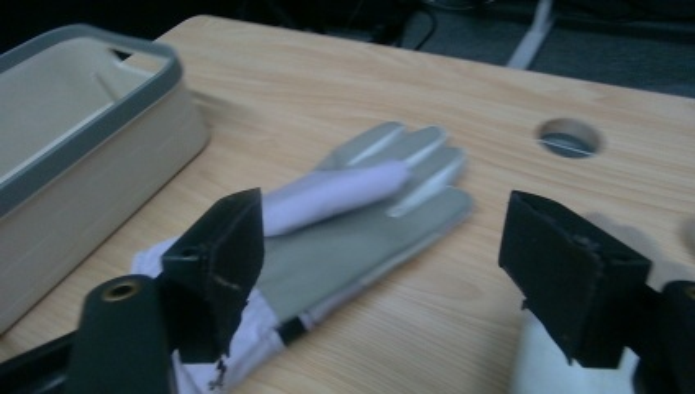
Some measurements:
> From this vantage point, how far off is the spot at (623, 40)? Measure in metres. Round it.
1.36 metres
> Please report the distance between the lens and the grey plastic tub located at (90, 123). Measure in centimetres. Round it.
24 centimetres
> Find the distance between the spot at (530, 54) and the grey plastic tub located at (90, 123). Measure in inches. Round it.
58 inches
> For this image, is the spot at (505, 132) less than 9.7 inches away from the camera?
no
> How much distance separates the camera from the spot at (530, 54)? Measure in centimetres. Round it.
134 centimetres
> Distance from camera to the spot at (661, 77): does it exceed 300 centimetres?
no
